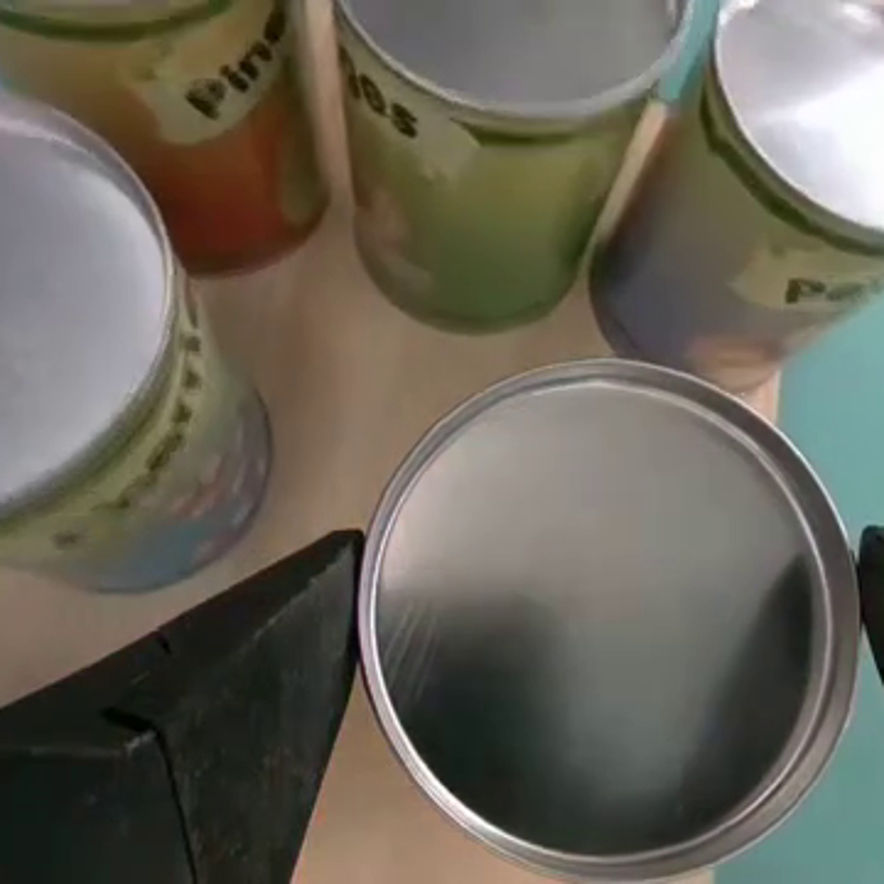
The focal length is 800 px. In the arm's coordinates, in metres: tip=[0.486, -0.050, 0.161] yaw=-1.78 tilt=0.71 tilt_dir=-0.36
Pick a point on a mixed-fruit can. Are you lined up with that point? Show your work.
Mixed-fruit can: pixel (607, 622)
Spot straight below the gripper: (637, 576)
Error right in the picture ≈ -0.004 m
Error up in the picture ≈ -0.007 m
Picture right, in the arm's axes = (cos(yaw), sin(yaw)) = (cos(-1.78), sin(-1.78)) = (-0.208, -0.978)
Picture up, in the arm's axes = (-sin(yaw), cos(yaw)) = (0.978, -0.208)
Move = error right · picture right + error up · picture up = -0.004 · (-0.208, -0.978) + (-0.007) · (0.978, -0.208) = (-0.006, 0.005) m
Goal = tip + move = (0.486, -0.050) + (-0.006, 0.005) = (0.480, -0.045) m
Distance to move = √((-0.006)² + 0.005²) = 0.008 m
Lined up (within 0.02 m)? 0.008 < 0.02, so yes
